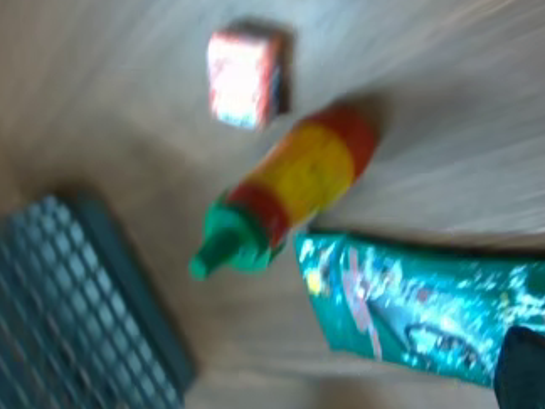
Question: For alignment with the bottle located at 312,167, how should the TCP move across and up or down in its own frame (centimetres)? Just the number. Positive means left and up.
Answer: [-4.9, -8.4]

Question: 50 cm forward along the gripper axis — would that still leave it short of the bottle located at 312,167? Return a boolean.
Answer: false

